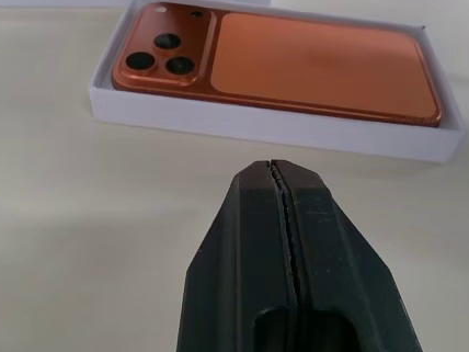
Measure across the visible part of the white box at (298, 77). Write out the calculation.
True span ≈ 16.0 cm
Endpoints: (104, 53), (454, 98)
Apparent span = √((454 − 104)² + (98 − 53)²) = 353 px
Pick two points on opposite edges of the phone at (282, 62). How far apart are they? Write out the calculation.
True span ≈ 14.4 cm
Endpoints: (125, 44), (431, 80)
Apparent span = √((431 − 125)² + (80 − 44)²) = 308 px
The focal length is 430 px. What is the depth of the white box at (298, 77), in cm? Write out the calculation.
Distance = focal length × true span / apparent span = 430 × 16.0 / 353 = 19.5 cm
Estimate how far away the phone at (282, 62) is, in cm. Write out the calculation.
Distance = focal length × true span / apparent span = 430 × 14.4 / 308 = 20.1 cm
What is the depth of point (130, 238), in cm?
14.8
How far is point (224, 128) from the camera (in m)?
0.18
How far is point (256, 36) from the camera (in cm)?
21.2
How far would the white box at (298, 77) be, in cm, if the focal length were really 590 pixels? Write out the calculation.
Distance = focal length × true span / apparent span = 590 × 16.0 / 353 = 26.7 cm
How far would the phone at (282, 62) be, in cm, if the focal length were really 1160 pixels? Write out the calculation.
Distance = focal length × true span / apparent span = 1160 × 14.4 / 308 = 54.2 cm
